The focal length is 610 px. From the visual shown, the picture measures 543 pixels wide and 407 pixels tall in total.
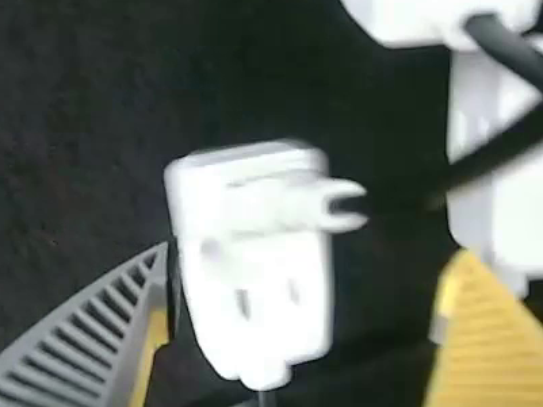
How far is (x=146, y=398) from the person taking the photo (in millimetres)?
164

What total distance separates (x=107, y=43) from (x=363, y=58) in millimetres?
60

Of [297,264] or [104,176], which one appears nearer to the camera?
[297,264]

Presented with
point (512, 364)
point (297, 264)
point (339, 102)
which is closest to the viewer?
point (512, 364)

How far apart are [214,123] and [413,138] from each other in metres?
0.05

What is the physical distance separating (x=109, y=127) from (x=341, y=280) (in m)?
0.07

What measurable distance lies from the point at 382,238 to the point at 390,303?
0.057 feet

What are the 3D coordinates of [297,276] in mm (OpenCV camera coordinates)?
(5, 15, 127)

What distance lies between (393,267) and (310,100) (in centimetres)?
4.7

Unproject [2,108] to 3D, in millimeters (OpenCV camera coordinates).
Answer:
(-65, -23, 142)

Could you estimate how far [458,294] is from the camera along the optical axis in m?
0.11

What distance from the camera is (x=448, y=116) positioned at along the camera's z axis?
0.491ft

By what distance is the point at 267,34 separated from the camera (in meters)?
0.14

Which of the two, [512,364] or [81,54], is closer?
[512,364]

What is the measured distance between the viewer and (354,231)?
155mm

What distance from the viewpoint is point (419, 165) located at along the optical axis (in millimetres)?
152

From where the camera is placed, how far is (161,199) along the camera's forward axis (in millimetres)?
150

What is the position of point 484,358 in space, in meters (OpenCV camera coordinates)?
(0.031, 0.023, 0.097)

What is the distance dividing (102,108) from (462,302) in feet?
0.29

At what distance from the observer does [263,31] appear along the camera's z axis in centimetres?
14.1

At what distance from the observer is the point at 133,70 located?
0.465 feet

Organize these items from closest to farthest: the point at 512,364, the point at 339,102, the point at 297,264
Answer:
the point at 512,364 < the point at 297,264 < the point at 339,102

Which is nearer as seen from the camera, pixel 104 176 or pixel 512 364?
pixel 512 364
